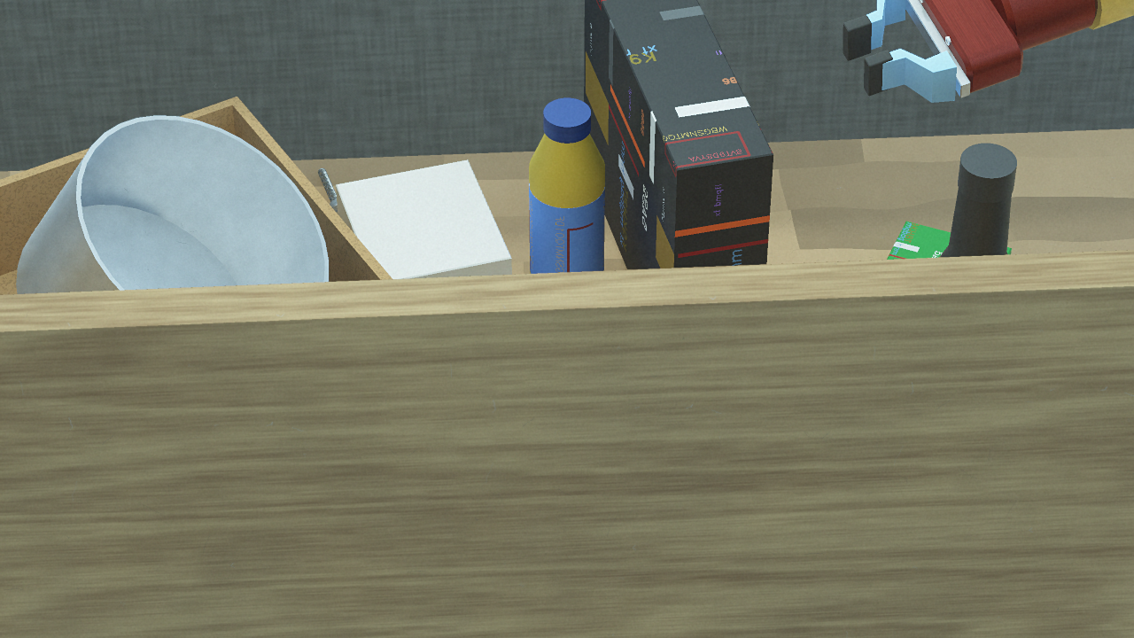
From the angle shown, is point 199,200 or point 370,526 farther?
point 199,200

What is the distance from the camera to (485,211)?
1.904 metres

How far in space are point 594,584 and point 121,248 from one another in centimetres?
77.5

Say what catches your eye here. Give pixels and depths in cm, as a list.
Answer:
- bottle (566, 193): 184.0 cm
- box (674, 138): 176.8 cm

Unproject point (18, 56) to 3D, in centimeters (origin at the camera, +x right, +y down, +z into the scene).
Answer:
(-42.2, -20.2, 223.0)

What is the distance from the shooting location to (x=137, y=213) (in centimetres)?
186.6

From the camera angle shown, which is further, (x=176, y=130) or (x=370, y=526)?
(x=176, y=130)

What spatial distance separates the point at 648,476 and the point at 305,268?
75.1 centimetres

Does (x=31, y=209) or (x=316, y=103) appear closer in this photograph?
(x=31, y=209)

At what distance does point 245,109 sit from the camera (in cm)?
194.2

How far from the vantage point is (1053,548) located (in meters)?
1.143

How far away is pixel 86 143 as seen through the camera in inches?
90.18

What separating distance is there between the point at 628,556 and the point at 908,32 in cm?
120.4

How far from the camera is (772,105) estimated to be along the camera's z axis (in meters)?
2.308

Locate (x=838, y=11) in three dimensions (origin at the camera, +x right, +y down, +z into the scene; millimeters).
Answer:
(211, -239, 2249)

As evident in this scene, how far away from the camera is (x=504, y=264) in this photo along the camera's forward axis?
73.69 inches

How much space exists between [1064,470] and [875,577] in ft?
0.290

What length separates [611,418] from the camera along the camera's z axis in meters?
1.081
